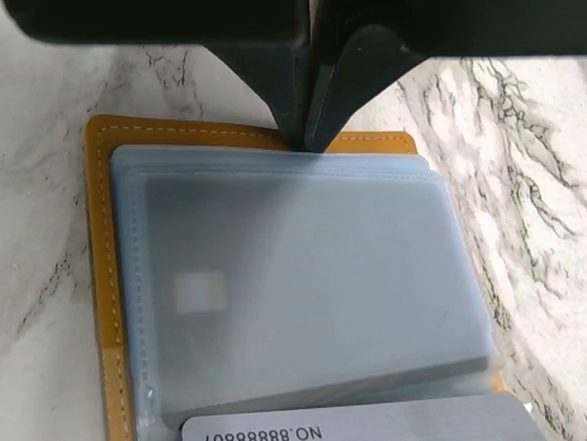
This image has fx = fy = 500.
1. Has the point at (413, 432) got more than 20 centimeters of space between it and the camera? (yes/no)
no
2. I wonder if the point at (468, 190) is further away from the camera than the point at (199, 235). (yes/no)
yes
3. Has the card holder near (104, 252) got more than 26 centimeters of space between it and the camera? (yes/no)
no
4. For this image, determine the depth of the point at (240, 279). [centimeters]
I'd say 11.4 centimeters.
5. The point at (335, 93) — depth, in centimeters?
Approximately 9.6 centimeters.
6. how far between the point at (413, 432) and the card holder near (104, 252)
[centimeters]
roughly 7.6 centimeters
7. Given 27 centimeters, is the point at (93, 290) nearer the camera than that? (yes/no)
yes
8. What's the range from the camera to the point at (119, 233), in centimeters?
11.0 centimeters.
